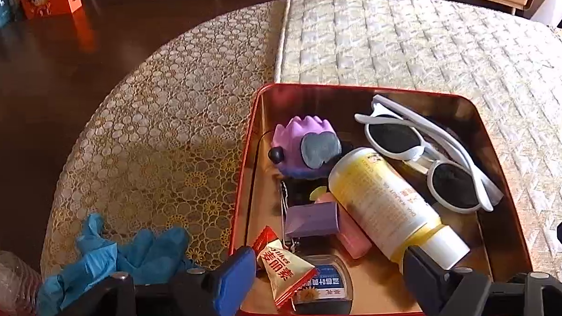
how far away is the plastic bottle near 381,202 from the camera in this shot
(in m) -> 0.226 metres
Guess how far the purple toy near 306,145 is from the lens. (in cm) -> 24.3 centimetres
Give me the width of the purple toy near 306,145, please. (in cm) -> 5.1 centimetres
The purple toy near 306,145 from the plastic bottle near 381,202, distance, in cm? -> 6.5 centimetres
